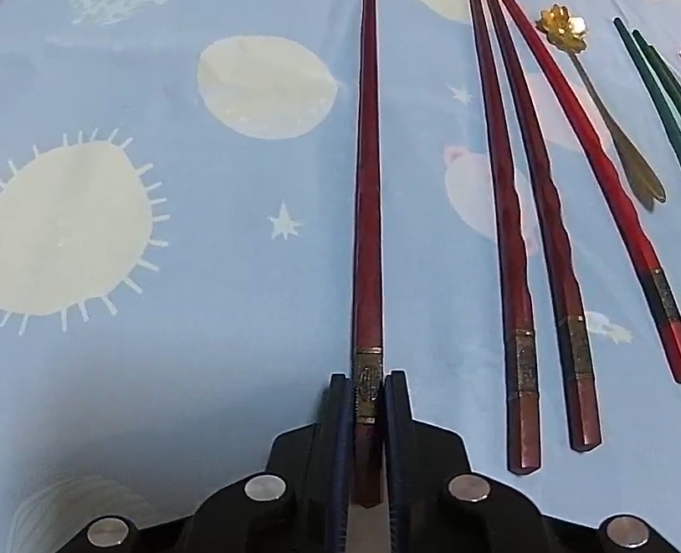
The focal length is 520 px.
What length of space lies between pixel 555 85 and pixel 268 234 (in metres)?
0.14

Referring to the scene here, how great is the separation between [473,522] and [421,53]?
0.581ft

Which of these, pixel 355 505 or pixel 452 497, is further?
pixel 355 505

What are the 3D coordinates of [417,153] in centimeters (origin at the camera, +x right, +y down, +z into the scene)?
(2.5, -4.1, 16.7)

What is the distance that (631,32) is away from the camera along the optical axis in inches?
9.38

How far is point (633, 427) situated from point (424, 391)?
6.8 centimetres

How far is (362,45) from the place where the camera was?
0.613 feet

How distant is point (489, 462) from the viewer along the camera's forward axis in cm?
12.5

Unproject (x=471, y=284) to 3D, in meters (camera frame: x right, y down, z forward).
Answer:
(0.038, 0.002, 0.147)

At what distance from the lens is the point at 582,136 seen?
7.17 inches

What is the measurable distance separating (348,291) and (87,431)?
3.11 inches

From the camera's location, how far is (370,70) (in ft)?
0.59

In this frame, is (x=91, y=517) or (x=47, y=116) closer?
(x=91, y=517)

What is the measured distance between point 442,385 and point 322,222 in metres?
0.06

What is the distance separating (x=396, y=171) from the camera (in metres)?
0.16

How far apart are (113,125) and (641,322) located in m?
0.19

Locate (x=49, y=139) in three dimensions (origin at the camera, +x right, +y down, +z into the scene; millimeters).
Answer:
(-99, -45, 150)

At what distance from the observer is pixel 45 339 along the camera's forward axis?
0.12 meters

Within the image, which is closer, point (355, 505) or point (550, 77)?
point (355, 505)

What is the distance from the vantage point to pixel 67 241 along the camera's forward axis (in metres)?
0.14

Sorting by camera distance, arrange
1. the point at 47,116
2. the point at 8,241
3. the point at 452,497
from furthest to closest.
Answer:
the point at 47,116 > the point at 8,241 > the point at 452,497

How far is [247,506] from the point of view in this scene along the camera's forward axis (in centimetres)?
7.0

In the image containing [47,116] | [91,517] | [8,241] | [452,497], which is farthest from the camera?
[47,116]
